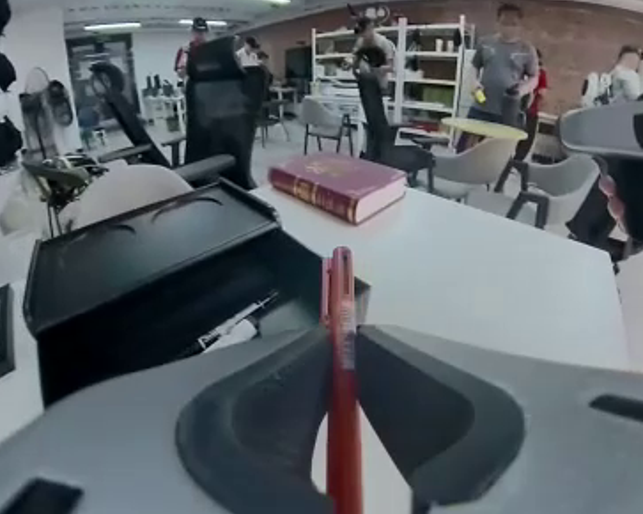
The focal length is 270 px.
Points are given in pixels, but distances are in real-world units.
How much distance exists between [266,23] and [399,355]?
6.42 m

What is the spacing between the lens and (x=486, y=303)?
261 mm

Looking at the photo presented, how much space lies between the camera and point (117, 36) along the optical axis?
3.34 m

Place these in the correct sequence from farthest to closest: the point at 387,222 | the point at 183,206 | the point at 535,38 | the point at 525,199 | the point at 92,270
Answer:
the point at 535,38 > the point at 525,199 > the point at 387,222 > the point at 183,206 > the point at 92,270

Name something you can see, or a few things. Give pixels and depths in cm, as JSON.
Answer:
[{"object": "box", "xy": [149, 282], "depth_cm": 20.3}, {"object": "pen", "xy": [342, 367], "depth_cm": 11.0}]

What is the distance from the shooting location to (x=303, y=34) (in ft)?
13.31

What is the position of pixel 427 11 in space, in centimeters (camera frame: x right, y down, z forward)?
(172.2, -389.0, 294.9)

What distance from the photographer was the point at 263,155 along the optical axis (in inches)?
124.27

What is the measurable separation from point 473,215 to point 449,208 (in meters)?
0.04

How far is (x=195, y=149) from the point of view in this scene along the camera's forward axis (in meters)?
1.08

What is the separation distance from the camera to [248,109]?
884mm

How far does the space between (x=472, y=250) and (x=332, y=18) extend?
5.50m

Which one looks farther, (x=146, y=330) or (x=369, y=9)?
(x=369, y=9)

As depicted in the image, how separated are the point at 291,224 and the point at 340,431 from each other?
0.33 metres

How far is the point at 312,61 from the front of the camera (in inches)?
163.61

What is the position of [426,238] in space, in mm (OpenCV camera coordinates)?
(148, -23, 363)

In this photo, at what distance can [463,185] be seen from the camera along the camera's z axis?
122.5 cm

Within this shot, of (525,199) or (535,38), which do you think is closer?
(525,199)
